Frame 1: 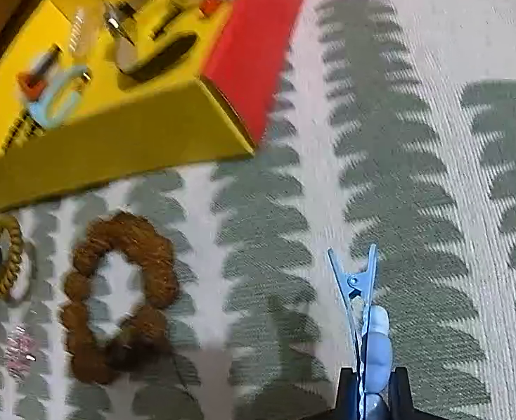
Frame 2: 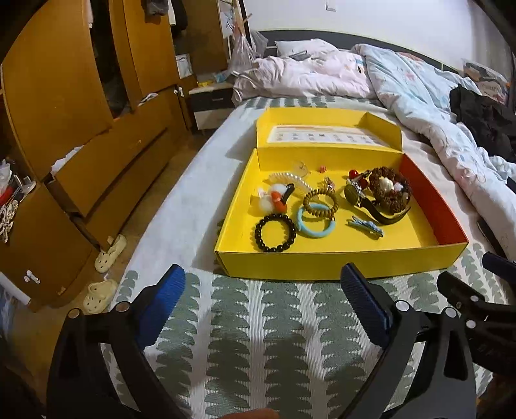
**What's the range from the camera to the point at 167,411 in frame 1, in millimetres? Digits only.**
202

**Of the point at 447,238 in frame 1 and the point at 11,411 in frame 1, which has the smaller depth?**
point at 447,238 in frame 1

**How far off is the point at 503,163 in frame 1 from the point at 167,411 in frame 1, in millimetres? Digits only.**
203

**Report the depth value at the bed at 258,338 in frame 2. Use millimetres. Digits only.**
188

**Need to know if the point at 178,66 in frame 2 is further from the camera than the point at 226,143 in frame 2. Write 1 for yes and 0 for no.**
1

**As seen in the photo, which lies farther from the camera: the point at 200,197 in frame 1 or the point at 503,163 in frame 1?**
point at 200,197 in frame 1

